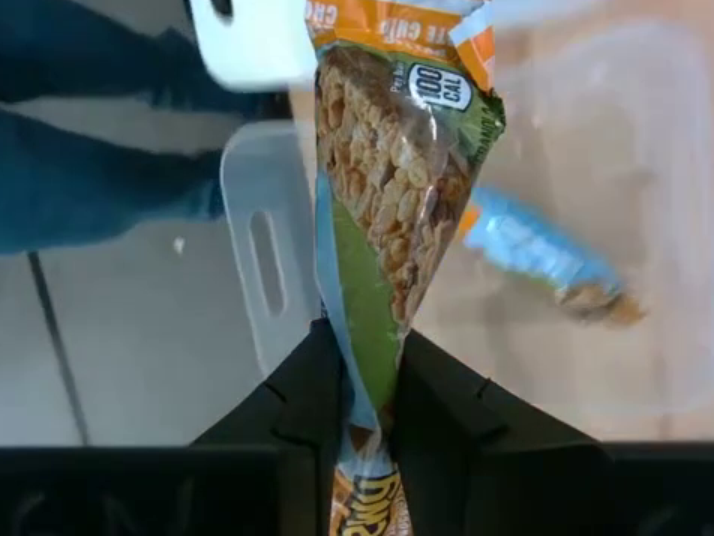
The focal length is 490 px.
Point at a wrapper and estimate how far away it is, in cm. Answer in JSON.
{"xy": [528, 248], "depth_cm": 24.1}
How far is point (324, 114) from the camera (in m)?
0.085
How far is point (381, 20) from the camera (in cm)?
8.2
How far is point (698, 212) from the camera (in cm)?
22.7
